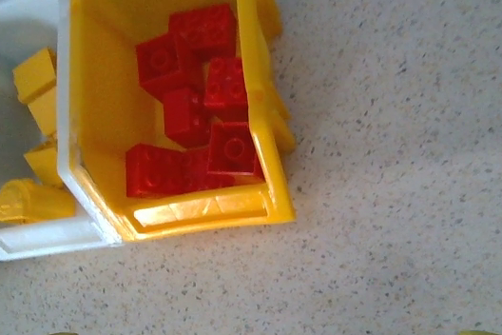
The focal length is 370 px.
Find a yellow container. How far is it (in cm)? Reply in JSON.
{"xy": [112, 116], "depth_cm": 24.1}
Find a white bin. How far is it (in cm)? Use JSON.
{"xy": [9, 28], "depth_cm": 27.6}
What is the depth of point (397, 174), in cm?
23.3
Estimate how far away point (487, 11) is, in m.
0.229
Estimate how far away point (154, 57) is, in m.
0.250
